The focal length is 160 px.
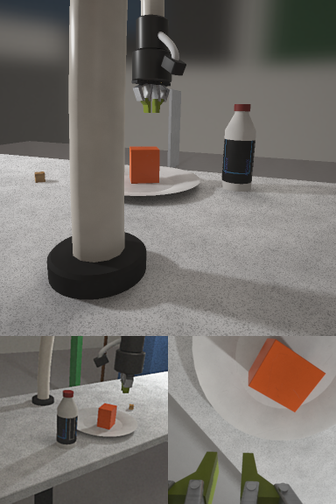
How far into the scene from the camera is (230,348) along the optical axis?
19.1 cm

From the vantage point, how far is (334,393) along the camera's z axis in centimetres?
22.0

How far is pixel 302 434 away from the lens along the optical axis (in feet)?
0.80

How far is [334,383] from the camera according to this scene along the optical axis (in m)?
0.22

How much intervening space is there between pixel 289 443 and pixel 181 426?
0.88 m

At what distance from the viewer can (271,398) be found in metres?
0.15

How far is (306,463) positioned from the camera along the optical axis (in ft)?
0.96

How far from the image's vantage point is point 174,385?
218 mm

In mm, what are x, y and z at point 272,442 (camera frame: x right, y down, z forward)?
(35, 38, 268)

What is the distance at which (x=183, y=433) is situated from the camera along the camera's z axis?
1.01 m

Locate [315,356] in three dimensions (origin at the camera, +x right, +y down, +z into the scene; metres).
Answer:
(0.081, -0.081, 0.200)

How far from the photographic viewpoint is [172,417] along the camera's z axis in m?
0.95

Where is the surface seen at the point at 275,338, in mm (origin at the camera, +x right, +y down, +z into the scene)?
(29, -99, 189)
